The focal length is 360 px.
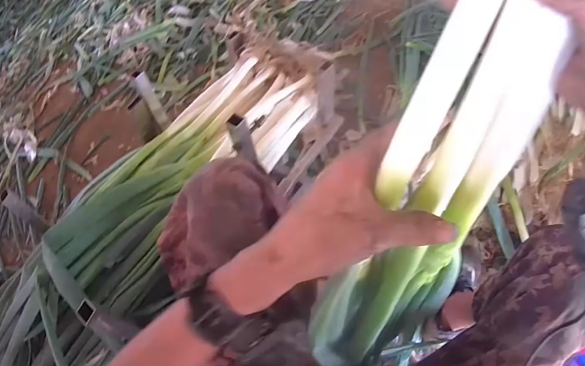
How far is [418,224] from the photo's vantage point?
23.2 centimetres

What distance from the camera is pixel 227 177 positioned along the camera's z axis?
44.0 centimetres

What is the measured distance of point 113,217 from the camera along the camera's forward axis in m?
0.55

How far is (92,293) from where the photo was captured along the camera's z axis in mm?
488

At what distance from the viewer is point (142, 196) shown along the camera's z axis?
601 millimetres

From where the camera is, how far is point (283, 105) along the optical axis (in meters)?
0.78

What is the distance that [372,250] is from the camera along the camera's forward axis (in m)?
0.23

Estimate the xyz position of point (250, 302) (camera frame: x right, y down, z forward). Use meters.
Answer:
(-0.030, 0.082, 0.238)

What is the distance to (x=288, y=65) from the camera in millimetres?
829

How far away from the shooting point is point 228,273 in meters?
0.24
